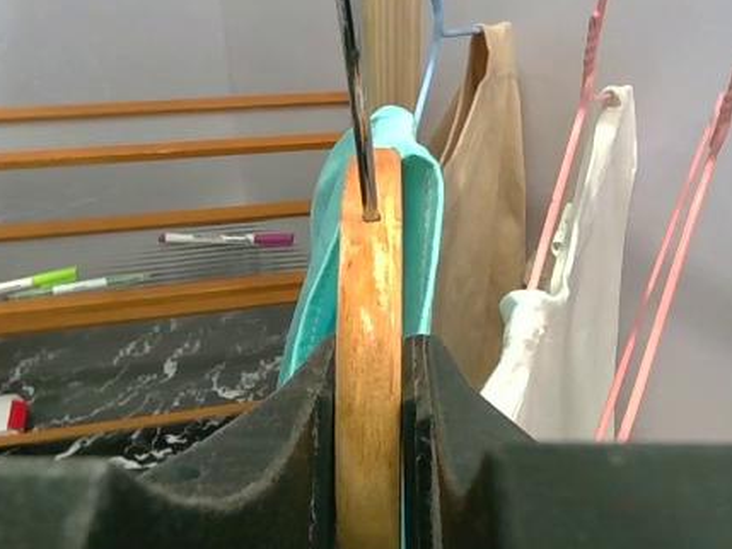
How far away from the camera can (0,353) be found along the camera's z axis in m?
0.81

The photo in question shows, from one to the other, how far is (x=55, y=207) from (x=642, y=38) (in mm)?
668

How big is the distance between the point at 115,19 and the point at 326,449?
810 mm

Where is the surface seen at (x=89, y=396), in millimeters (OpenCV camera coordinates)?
(-305, 135, 766)

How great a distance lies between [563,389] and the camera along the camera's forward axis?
0.43m

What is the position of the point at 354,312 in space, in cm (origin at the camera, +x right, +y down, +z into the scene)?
(-0.2, 0.6, 11.1)

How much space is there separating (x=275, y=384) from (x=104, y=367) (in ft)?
0.66

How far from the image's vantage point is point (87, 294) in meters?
0.66

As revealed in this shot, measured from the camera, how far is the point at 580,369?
456 millimetres

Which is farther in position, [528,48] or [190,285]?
[190,285]

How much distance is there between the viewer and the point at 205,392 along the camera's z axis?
77.1cm

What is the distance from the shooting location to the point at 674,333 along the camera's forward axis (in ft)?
1.93

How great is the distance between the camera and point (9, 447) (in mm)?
711

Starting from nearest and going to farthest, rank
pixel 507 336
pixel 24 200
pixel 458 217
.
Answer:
pixel 507 336 < pixel 458 217 < pixel 24 200

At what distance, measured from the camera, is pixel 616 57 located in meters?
0.52

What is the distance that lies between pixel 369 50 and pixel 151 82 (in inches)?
21.47

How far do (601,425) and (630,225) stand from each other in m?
0.18

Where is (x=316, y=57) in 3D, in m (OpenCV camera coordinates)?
(-0.056, -0.250, 0.777)

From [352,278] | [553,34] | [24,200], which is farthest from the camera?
[24,200]

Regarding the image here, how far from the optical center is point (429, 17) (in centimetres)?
63.4

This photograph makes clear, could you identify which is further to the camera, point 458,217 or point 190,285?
point 190,285

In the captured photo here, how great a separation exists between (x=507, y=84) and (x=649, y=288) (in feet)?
0.70

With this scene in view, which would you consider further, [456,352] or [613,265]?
[456,352]
